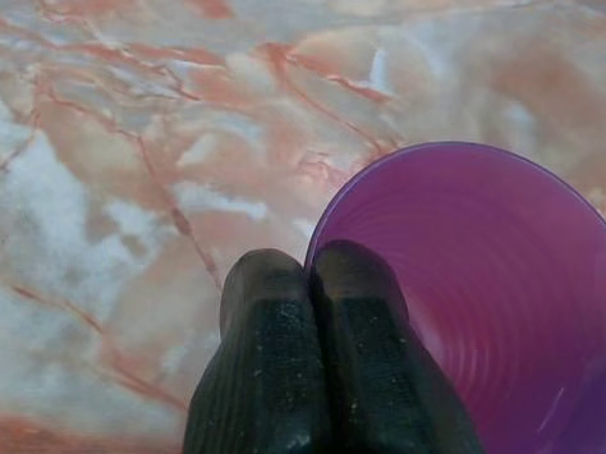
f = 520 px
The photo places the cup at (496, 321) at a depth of 15 cm.
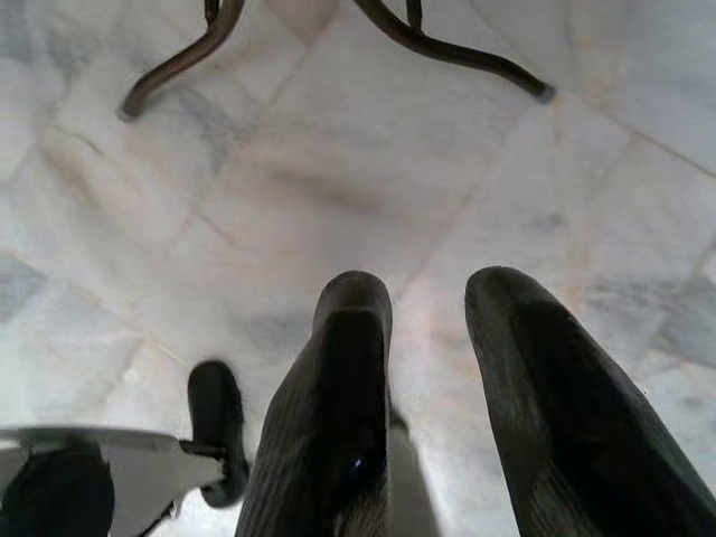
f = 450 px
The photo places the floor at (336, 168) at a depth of 65 cm.
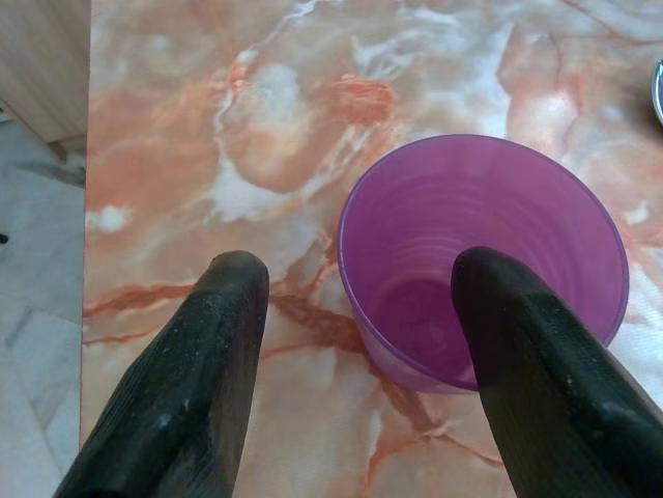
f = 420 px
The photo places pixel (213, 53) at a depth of 27 cm.
